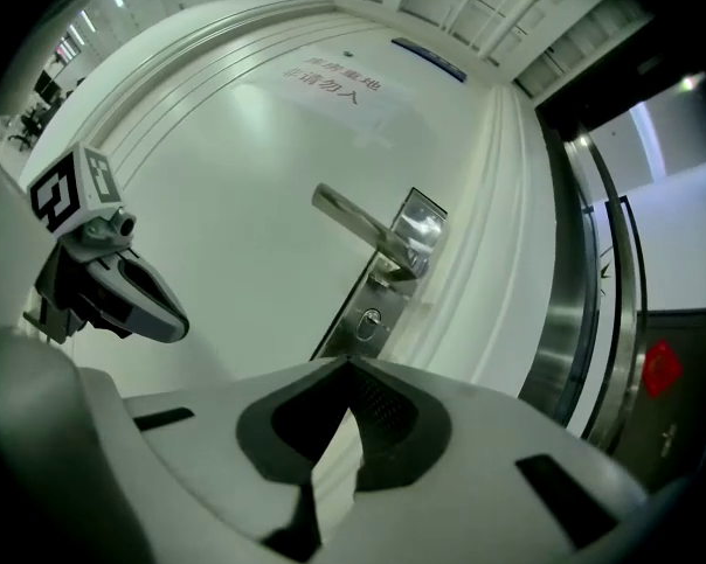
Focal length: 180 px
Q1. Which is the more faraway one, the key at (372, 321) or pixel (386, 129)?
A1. Pixel (386, 129).

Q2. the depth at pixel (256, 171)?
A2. 20.1 cm.

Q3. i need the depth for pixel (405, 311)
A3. 21.9 cm.

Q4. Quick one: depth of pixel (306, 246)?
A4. 21.3 cm.

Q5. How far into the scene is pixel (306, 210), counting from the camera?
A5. 21.5 cm.

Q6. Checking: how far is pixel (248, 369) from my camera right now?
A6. 19.1 cm.

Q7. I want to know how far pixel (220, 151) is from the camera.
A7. 18.5 cm.

